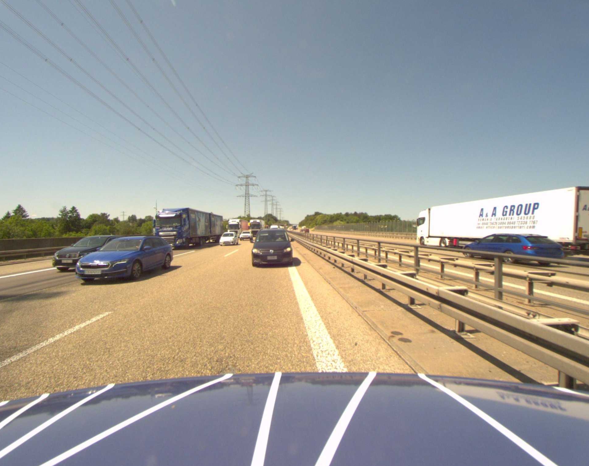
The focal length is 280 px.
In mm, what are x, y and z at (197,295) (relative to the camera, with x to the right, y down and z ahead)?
(-2625, 1657, 7275)

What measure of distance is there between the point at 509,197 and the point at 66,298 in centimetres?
2405

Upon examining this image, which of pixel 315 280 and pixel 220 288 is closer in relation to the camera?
pixel 220 288

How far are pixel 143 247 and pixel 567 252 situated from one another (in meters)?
15.9

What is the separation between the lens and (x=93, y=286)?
876 cm

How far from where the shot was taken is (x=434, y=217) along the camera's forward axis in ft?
93.4

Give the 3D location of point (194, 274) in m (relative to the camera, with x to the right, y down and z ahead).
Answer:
(-3.98, 1.65, 10.73)

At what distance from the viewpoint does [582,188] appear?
49.3 ft

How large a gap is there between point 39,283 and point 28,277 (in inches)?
99.8

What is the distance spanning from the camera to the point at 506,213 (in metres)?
19.7

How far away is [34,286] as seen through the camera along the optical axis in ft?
29.2

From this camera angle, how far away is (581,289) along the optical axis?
4.76 metres

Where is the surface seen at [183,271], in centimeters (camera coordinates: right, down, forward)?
(-493, 168, 1191)

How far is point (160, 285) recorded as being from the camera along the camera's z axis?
341 inches

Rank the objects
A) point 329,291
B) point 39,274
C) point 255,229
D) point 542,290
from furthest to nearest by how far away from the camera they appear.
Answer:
1. point 255,229
2. point 39,274
3. point 329,291
4. point 542,290

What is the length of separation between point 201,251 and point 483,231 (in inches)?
867

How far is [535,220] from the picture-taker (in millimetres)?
17574

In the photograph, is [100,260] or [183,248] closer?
[100,260]

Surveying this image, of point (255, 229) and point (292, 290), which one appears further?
point (255, 229)

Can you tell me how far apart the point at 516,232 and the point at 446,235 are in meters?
7.11

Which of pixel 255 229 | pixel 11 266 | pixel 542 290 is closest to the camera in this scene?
pixel 542 290

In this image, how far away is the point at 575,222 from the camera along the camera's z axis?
603 inches

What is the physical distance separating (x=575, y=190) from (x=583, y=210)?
1144 millimetres
